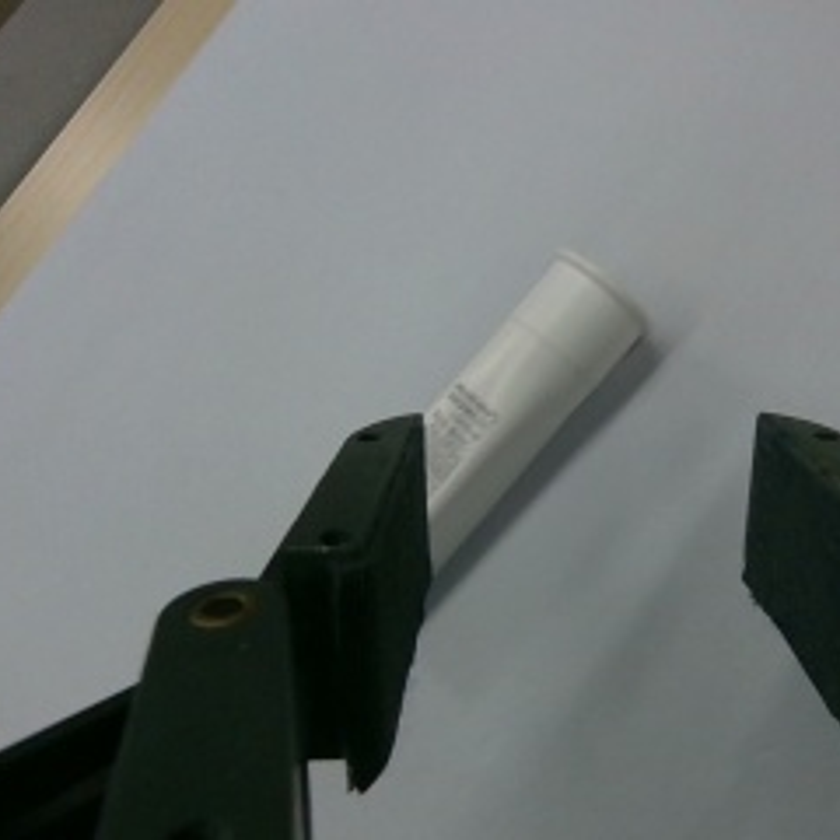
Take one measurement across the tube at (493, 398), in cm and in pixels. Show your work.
Physical span ≈ 2.3 cm
Edges: (462, 371), (544, 442)
Apparent span = √((544 − 462)² + (442 − 371)²) = 108 px
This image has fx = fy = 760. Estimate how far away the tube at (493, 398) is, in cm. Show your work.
Distance = focal length × physical span ÷ apparent span = 760 × 2.3 ÷ 108 = 16.2 cm
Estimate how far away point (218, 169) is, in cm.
25.8
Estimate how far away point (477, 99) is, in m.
0.22
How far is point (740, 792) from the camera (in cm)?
13.2
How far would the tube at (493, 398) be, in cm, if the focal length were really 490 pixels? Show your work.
Distance = focal length × physical span ÷ apparent span = 490 × 2.3 ÷ 108 = 10.4 cm
